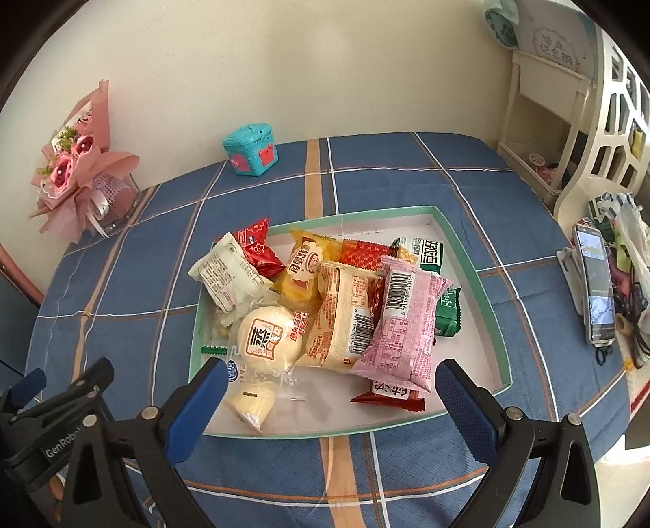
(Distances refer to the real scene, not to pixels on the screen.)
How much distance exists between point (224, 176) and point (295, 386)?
434 millimetres

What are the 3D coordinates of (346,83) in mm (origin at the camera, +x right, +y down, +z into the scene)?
(34, -410, 383)

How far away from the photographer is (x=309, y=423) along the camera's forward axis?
196 millimetres

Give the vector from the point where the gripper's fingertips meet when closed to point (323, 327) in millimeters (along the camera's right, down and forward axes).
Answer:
(-5, -4, 66)

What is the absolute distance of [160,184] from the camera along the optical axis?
0.501 m

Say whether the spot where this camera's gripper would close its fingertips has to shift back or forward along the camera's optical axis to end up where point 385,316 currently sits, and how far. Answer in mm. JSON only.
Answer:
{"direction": "forward", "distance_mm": 48}

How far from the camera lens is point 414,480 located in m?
0.155

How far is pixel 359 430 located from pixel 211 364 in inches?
5.17

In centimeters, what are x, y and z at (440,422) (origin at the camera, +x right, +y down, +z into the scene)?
(9.8, 12.0, 18.0)

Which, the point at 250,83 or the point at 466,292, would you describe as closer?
the point at 466,292

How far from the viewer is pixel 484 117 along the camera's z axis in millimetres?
422

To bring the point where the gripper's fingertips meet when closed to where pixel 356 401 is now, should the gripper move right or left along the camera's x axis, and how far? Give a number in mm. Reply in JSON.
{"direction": "right", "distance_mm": 20}

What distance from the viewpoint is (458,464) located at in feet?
0.506

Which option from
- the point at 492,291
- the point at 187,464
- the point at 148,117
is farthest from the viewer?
the point at 148,117

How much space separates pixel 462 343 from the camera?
21.7 centimetres

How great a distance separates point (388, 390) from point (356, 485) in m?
0.092

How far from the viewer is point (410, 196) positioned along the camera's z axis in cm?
34.0

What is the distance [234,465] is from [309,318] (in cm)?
15.9

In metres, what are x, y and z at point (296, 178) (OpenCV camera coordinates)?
(-0.056, -0.182, 0.395)

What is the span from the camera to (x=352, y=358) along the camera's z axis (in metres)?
0.187

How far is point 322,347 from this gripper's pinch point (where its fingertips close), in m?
0.060

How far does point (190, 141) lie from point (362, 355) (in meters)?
0.577

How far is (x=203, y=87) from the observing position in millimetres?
343

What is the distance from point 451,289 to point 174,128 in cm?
62.0

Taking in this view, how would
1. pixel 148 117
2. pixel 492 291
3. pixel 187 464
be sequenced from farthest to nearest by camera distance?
pixel 148 117 → pixel 492 291 → pixel 187 464

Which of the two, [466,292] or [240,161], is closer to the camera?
[466,292]

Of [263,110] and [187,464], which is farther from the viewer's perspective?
[263,110]
